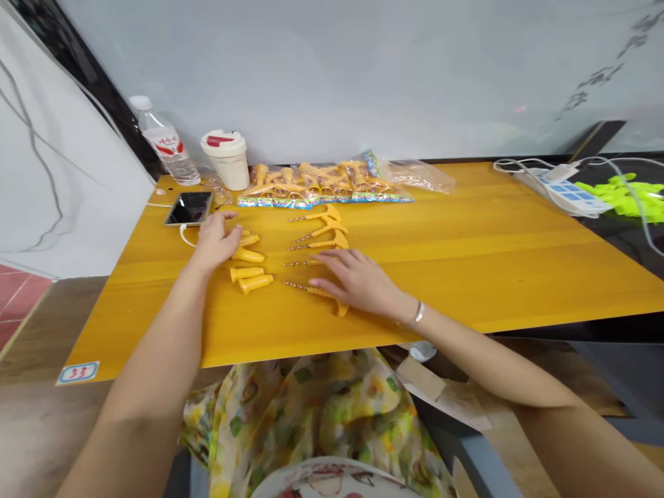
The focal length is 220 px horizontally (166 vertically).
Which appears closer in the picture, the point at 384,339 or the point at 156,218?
the point at 384,339

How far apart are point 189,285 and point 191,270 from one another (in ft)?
0.09

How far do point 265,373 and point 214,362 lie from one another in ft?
0.69

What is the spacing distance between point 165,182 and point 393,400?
2.726ft

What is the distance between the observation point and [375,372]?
0.48 metres

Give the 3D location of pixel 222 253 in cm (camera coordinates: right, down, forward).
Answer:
(-16.9, 0.9, 31.7)

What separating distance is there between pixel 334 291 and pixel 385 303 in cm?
7.0

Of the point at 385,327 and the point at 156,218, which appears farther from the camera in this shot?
the point at 156,218

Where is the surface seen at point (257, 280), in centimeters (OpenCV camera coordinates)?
(-12.5, 6.9, 34.9)

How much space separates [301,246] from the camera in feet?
1.39

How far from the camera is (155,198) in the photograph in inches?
18.62

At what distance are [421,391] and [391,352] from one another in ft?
0.64

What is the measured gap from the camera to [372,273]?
0.32 m

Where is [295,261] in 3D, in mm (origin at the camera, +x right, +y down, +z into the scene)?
(-69, 31, 399)

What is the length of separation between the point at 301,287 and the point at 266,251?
0.12 metres

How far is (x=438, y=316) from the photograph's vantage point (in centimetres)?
32.0

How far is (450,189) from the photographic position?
24.30 inches

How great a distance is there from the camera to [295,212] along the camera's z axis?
0.49 m

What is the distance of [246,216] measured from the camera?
466mm

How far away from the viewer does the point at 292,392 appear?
0.43 m
